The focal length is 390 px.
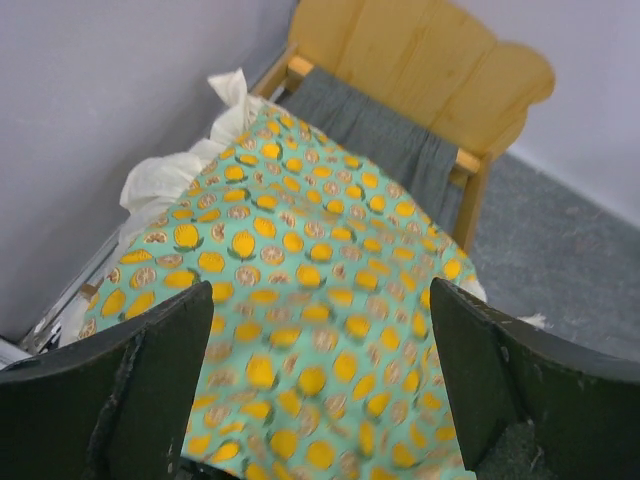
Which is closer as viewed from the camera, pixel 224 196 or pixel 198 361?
pixel 198 361

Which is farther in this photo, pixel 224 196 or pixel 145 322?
pixel 224 196

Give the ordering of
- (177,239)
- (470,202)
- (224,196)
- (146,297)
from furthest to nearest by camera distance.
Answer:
(470,202) → (224,196) → (177,239) → (146,297)

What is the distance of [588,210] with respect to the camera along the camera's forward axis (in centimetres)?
80.0

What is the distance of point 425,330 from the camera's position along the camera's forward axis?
14.25 inches

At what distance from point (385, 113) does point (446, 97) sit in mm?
97

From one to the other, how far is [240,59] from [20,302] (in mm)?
456

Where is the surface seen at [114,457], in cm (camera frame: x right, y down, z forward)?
(-4.3, 4.4, 8.0)

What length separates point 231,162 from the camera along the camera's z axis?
424mm

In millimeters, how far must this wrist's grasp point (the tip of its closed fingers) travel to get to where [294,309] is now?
184

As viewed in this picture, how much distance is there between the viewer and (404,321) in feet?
1.16

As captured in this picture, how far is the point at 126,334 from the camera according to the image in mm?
92

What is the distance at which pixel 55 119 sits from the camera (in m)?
0.34

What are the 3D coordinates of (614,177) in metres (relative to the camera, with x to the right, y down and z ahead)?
(0.589, -0.130, 0.793)

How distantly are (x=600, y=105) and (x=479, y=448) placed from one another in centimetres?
80.6

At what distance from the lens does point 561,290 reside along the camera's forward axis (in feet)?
2.24

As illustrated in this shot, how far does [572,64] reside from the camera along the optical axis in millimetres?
667

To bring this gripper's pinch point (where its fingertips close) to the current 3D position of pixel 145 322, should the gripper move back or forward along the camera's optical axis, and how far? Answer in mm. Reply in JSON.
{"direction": "back", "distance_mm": 47}

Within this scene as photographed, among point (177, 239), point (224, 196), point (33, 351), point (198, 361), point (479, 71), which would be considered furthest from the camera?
point (479, 71)

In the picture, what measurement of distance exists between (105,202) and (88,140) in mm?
108

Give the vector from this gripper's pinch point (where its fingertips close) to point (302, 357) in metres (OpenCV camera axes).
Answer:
(-0.016, 0.072, 0.160)

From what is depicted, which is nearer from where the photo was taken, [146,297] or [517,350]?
[517,350]

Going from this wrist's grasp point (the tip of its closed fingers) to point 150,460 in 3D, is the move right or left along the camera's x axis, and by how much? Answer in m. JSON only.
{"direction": "left", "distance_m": 0.041}

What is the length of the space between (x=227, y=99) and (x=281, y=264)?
0.808 ft

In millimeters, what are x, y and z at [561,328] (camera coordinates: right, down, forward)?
(392, 146, 647)

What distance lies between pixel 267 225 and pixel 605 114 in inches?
27.35

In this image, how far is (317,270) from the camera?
0.36 metres
